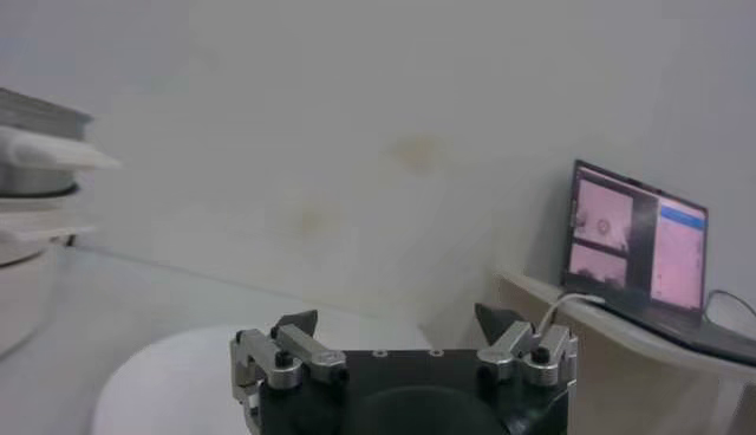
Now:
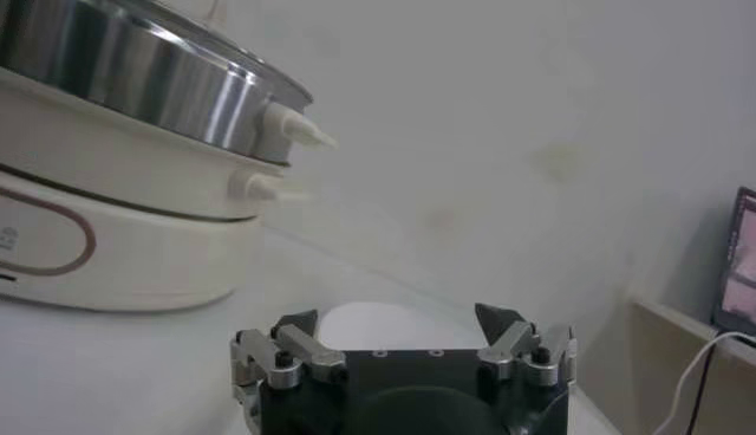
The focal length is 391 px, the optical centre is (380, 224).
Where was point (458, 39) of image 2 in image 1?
[298, 35]
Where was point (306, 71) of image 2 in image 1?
[132, 78]
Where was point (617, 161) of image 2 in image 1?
[469, 145]
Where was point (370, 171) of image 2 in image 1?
[222, 181]
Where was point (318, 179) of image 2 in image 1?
[164, 195]
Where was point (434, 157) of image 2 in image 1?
[289, 159]
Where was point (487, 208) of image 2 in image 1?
[351, 205]
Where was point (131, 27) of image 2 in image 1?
out of view
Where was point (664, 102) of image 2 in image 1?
[504, 86]
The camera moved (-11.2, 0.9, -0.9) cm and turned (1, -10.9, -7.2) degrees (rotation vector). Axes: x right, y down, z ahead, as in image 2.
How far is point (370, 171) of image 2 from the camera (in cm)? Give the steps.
Same point in image 1: (222, 181)
Lens distortion: small
With the camera's turn undone = (222, 181) rotated by (-1, 10.9, 7.2) degrees = (309, 176)
Disparity in x = 309 − 370 = -61 px
Pixels from centre = 309 − 380 = -71 px
Depth = (focal length × move right − pixels from centre × move ahead) ÷ disparity = (391 × (-11.2) − (-71) × (-0.9)) ÷ (-61) = (-4379.2 − 63.9) ÷ (-61) = -4443.1 ÷ (-61) = 72.8 cm
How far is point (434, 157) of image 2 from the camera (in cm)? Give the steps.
Same point in image 1: (289, 159)
Lens distortion: small
With the camera's turn undone = (289, 159) rotated by (-1, 10.9, 7.2) degrees = (373, 161)
Disparity in x = 373 − 434 = -61 px
Pixels from centre = 373 − 380 = -7 px
Depth = (focal length × move right − pixels from centre × move ahead) ÷ disparity = (391 × (-11.2) − (-7) × (-0.9)) ÷ (-61) = (-4379.2 − 6.3) ÷ (-61) = -4385.5 ÷ (-61) = 71.9 cm
